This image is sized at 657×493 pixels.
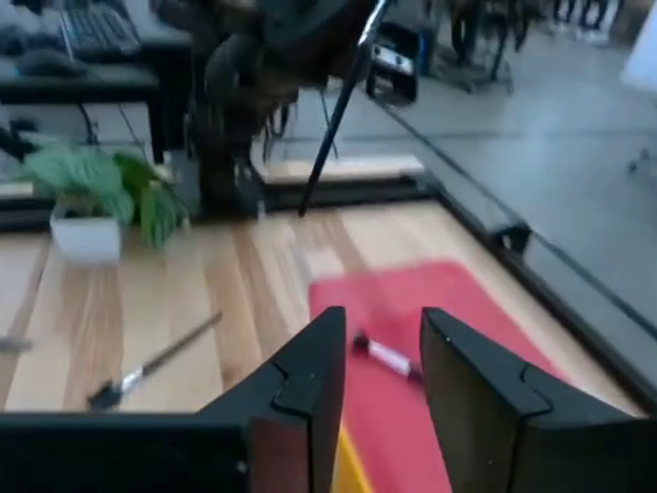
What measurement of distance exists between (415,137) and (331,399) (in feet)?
12.271

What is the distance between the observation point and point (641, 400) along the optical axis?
1.459 feet

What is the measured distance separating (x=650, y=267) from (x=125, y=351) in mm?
2780

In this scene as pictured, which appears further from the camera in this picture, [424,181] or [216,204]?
[424,181]

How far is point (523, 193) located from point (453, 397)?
126.10 inches

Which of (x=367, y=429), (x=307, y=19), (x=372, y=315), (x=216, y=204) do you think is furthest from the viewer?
(x=216, y=204)

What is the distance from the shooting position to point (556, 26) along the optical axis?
572.7 centimetres

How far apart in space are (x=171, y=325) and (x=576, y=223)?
2821mm

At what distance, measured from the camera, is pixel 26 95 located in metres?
0.887

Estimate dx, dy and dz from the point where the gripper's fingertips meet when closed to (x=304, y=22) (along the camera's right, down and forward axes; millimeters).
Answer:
(-28, -152, 157)

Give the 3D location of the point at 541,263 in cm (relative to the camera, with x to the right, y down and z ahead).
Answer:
(114.1, 9.1, 233.9)

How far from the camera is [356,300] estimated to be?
492 millimetres

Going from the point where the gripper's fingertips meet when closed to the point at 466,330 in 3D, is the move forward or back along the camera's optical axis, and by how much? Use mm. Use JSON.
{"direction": "back", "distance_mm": 20}

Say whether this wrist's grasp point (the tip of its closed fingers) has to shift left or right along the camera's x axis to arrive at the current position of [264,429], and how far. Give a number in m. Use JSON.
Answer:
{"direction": "left", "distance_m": 0.020}

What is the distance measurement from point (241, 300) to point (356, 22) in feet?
1.155

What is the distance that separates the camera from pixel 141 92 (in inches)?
37.95

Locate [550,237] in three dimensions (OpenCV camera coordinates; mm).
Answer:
(1297, -52, 2543)

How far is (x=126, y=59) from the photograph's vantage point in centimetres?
101.1

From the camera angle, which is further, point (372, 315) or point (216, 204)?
point (216, 204)

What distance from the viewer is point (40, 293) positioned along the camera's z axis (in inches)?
19.67

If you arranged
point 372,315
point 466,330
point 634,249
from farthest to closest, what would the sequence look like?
1. point 634,249
2. point 372,315
3. point 466,330

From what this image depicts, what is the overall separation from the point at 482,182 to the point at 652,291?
1217 mm

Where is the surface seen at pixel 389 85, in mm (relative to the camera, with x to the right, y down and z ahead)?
(45, -118, 326)

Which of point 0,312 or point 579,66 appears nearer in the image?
point 0,312

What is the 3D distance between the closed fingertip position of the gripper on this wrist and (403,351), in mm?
389

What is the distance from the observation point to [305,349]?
0.080 meters

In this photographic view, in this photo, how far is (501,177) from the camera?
10.345ft
